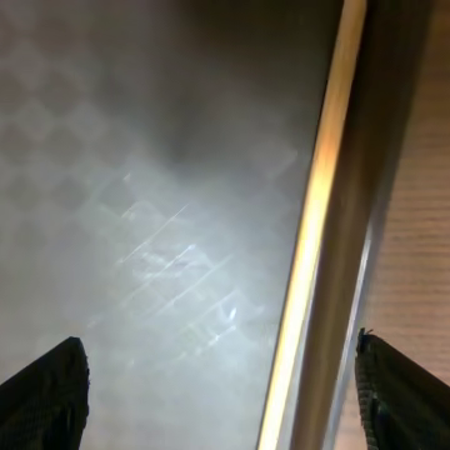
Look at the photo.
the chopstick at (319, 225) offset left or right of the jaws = 0.04 metres to the right.
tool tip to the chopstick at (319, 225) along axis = 0.06 metres.
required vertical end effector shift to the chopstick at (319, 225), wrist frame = 0.01 metres up.
